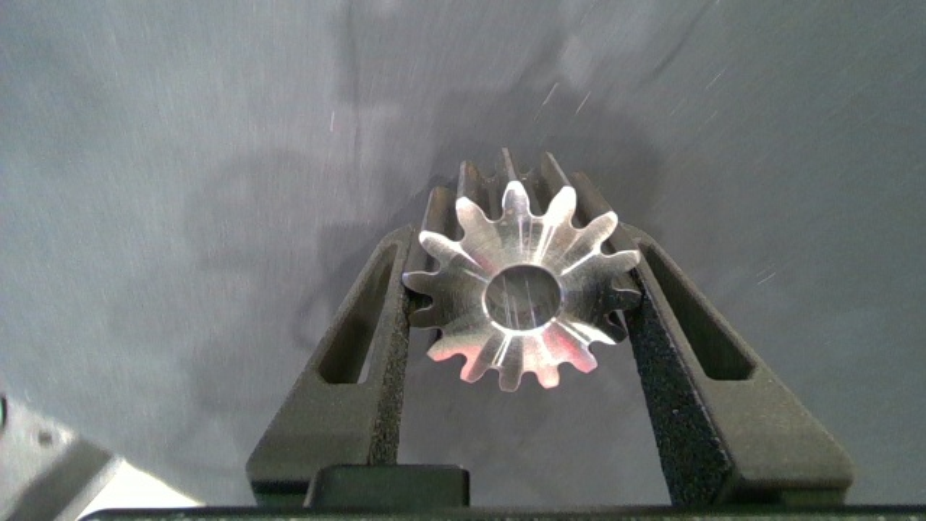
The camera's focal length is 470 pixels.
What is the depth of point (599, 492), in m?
0.197
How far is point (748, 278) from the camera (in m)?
0.153
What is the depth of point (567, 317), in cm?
10.1
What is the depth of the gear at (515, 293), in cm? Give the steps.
Physical size ~ 4.7 cm
Opposite edges: (461, 378), (576, 199)
Size in the image = sqrt((576 - 461)**2 + (378 - 199)**2) = 213 px
Depth = focal length * physical size / size in the image = 470 * 4.7 / 213 = 10.4 cm
